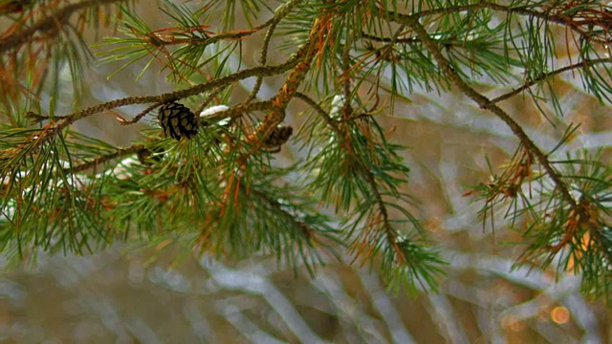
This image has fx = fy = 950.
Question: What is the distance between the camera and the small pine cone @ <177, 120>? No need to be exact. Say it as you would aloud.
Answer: eighty-seven centimetres

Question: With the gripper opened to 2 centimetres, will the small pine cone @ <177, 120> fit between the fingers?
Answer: no

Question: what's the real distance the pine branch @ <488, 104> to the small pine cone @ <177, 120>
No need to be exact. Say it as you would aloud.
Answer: thirty-three centimetres

